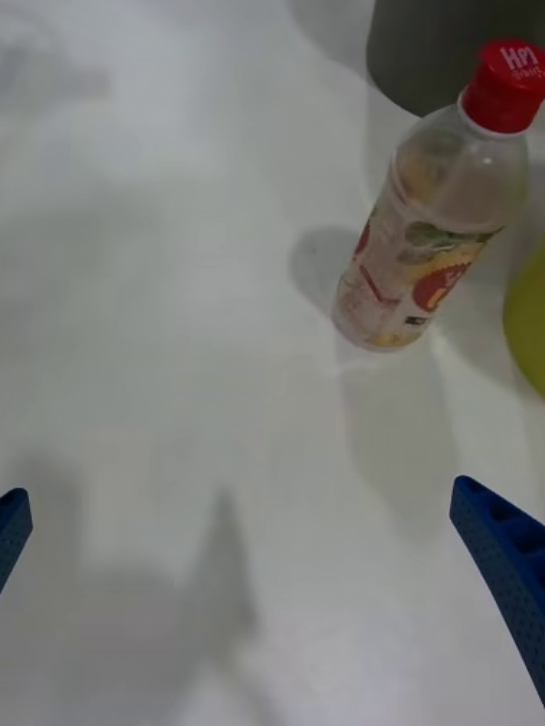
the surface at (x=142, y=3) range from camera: 20.3 in
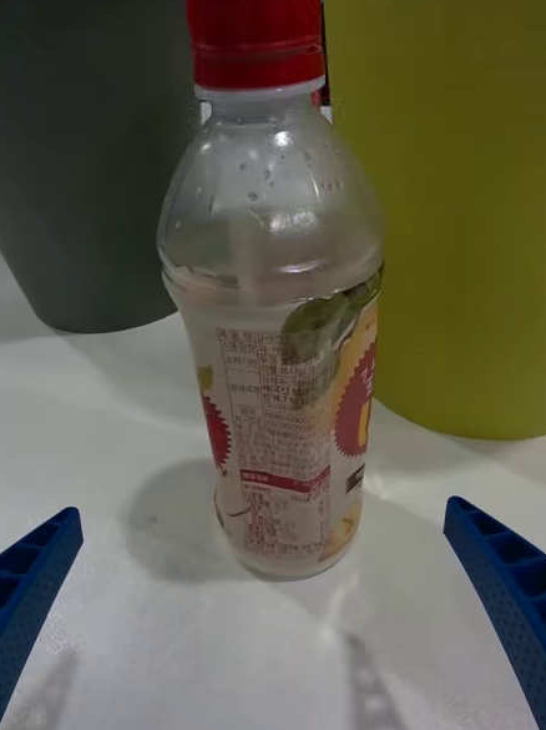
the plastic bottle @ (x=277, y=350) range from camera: 5.3 in
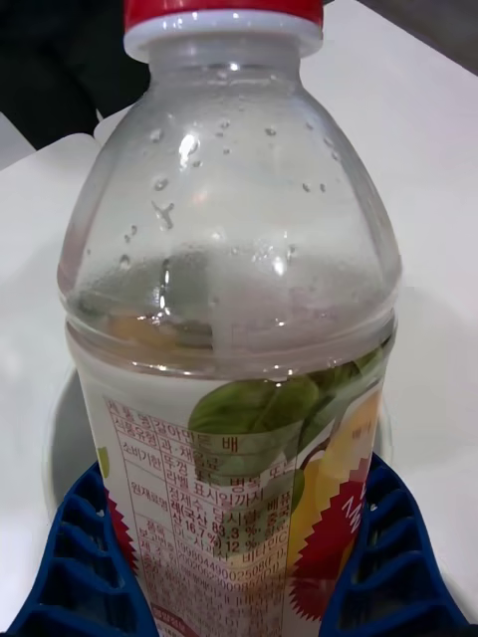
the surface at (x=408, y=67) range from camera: 26.9 in
